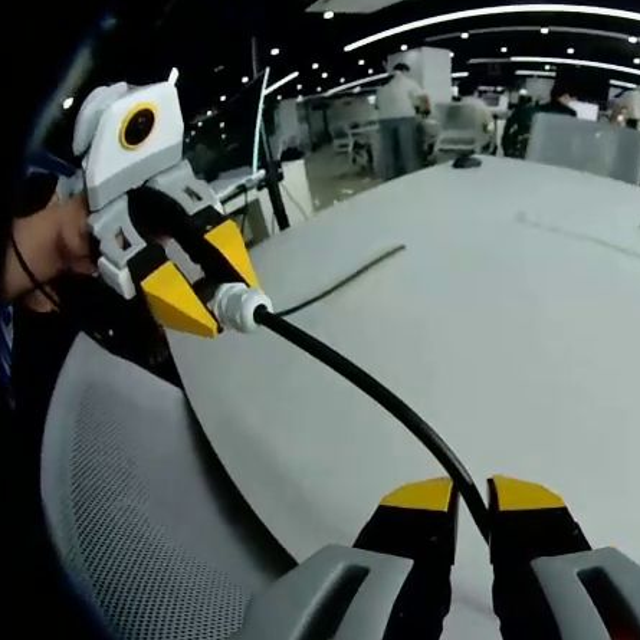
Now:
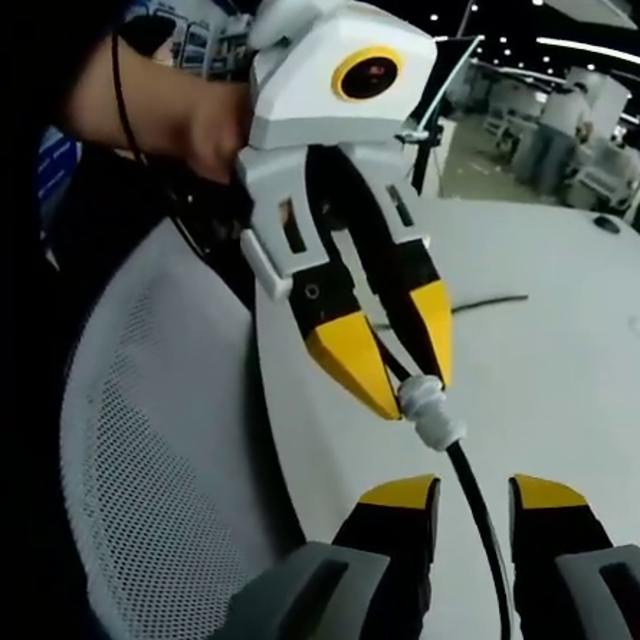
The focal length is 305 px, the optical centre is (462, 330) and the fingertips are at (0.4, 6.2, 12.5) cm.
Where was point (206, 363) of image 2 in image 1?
[154, 439]
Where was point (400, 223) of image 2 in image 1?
[192, 203]
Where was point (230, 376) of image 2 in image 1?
[182, 447]
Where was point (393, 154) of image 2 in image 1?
[183, 169]
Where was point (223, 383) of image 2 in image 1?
[175, 452]
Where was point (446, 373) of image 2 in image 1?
[252, 280]
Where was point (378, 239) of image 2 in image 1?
[183, 222]
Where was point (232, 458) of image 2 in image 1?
[203, 511]
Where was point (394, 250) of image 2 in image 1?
[193, 221]
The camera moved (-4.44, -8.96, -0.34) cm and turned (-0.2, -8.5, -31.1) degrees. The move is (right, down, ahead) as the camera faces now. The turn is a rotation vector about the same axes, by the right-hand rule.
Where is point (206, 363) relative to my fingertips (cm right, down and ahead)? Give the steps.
Match in image 1: (154, 439)
Lens distortion: too large to triangulate
Depth ~ 20.8 cm
Right of the camera ~ -23.9 cm
Down from the camera ~ 3.0 cm
Offset = (right, down, depth) - fingertips = (-23.9, 3.0, 20.8) - (0.4, 6.2, 12.5) = (-24.3, -3.2, 8.3) cm
Would closing now pinch that exact spot? no
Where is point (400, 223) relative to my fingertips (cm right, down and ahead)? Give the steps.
Match in image 1: (192, 203)
Lens distortion: too large to triangulate
Depth ~ 13.8 cm
Right of the camera ~ -3.0 cm
Down from the camera ~ -5.1 cm
Offset = (right, down, depth) - fingertips = (-3.0, -5.1, 13.8) - (0.4, 6.2, 12.5) = (-3.4, -11.3, 1.3) cm
Would closing now pinch that exact spot? no
